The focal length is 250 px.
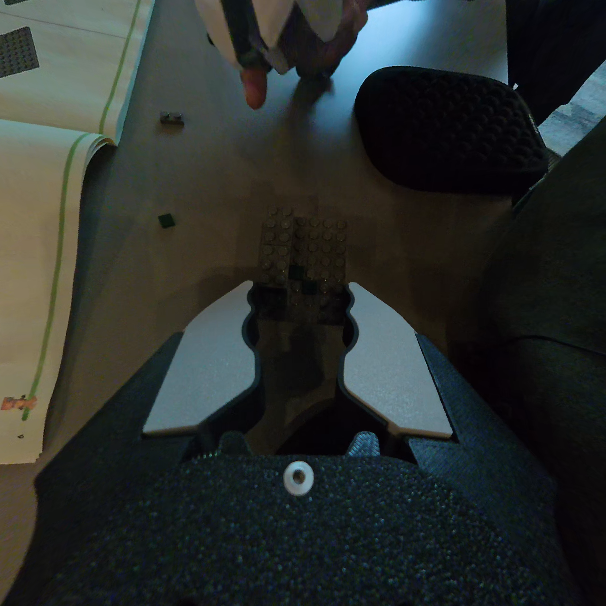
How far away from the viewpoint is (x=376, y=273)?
18.9cm

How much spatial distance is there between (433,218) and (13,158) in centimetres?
27.7

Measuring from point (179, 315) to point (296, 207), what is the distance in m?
0.112

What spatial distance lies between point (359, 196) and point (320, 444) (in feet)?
0.592

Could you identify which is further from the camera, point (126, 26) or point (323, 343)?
point (126, 26)

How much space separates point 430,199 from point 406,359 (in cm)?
19.1

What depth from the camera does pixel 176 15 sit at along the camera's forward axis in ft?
0.720

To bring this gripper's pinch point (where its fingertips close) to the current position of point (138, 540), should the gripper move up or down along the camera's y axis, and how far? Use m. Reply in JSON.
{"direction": "down", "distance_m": 0.047}

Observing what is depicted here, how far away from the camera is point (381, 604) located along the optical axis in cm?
3.6

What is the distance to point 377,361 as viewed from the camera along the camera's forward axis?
3.17 inches

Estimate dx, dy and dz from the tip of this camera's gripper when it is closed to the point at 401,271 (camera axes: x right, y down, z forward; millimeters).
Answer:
(77, -15, 50)

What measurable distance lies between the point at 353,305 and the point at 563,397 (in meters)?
0.106

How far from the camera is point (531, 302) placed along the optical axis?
141mm

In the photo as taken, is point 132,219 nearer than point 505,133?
Yes

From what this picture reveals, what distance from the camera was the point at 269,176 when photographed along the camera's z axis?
19.4 centimetres

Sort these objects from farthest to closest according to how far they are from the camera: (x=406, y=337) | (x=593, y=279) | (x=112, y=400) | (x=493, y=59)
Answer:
(x=493, y=59) → (x=593, y=279) → (x=406, y=337) → (x=112, y=400)

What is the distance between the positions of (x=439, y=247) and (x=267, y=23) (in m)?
0.177

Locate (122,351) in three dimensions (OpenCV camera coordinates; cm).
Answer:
(-10.1, 2.7, 14.2)

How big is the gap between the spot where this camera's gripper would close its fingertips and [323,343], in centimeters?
4.5

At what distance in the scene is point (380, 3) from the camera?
0.664ft

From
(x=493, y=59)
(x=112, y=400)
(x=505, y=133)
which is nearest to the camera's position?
(x=112, y=400)

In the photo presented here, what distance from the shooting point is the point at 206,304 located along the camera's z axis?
15.8 centimetres

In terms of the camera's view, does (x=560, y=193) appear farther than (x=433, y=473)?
Yes

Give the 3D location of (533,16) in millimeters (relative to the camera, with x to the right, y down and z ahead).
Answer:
(595, -740, 656)

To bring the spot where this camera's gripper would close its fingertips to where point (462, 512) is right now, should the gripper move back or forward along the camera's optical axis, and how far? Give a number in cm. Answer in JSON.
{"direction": "back", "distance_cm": 9.9}

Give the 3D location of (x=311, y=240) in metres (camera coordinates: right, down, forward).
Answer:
(0.005, -0.037, 0.151)

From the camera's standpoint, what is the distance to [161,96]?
194mm
